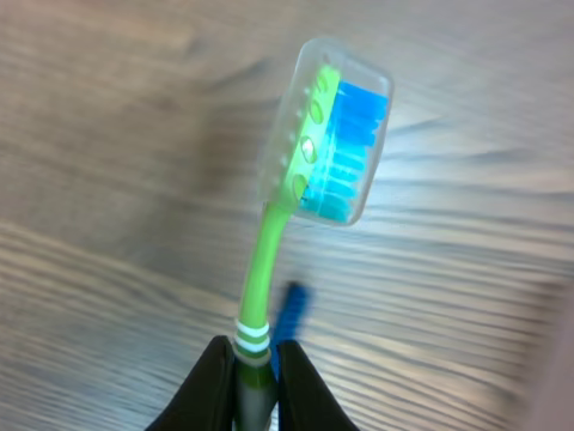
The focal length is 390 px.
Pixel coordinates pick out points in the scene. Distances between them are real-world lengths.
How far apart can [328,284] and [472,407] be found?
0.358 ft

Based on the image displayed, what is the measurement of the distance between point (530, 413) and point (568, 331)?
50mm

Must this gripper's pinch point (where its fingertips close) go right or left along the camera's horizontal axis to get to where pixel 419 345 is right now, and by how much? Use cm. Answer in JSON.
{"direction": "right", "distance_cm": 8.0}

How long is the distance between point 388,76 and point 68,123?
0.540ft

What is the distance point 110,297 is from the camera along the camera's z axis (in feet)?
0.65

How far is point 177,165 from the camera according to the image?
0.644 ft

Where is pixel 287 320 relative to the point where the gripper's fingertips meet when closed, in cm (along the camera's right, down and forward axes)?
(0.8, 2.2, 11.4)

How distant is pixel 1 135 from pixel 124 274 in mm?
95

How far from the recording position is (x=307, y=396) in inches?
2.55

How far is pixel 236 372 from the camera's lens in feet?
0.27

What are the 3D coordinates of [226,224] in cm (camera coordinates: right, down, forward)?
(-3.2, 0.5, 20.1)

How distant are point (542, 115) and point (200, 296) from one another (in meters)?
0.20

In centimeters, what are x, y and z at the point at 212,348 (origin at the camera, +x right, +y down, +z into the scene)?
(-1.6, 2.9, 8.3)

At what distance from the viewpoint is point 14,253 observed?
192 millimetres

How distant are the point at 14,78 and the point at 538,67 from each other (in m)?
0.27

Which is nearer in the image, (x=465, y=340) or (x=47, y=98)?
(x=47, y=98)

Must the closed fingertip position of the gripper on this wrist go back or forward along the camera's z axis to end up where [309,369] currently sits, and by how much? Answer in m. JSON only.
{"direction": "back", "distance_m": 0.019}

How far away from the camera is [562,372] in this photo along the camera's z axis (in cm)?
22.3

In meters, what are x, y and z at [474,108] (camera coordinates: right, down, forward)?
(0.096, -0.055, 0.208)

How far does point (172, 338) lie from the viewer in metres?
0.20

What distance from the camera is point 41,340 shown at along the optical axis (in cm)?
19.8

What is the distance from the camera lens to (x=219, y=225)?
20.1 cm

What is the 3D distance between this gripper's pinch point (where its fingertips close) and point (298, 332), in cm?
11.9

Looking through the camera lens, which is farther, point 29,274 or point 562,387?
point 562,387
